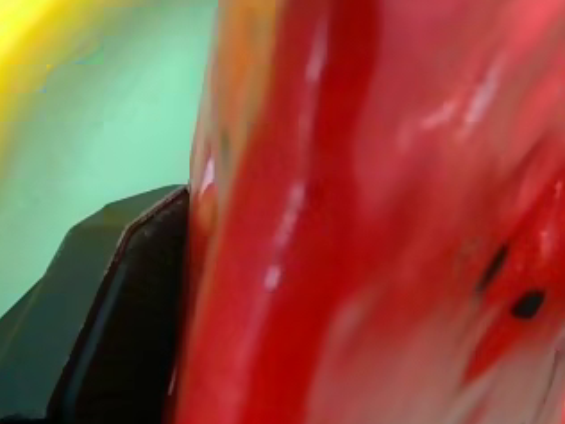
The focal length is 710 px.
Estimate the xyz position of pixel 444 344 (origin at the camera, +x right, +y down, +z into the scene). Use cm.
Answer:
(1.5, 1.2, 6.3)

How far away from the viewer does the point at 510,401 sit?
0.076m

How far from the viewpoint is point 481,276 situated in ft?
0.205

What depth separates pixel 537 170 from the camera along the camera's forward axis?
0.199 feet

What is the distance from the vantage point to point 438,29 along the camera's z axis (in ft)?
0.179

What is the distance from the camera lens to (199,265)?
0.077m

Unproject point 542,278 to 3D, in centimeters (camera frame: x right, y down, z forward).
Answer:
(2.5, 0.6, 6.8)

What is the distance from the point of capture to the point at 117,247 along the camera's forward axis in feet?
0.241

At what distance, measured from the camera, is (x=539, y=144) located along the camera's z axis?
60 mm

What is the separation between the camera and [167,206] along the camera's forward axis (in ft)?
0.270

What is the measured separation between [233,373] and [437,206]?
2.2cm

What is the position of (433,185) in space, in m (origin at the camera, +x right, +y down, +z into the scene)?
(0.012, -0.002, 0.056)

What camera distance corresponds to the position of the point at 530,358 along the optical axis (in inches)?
2.92
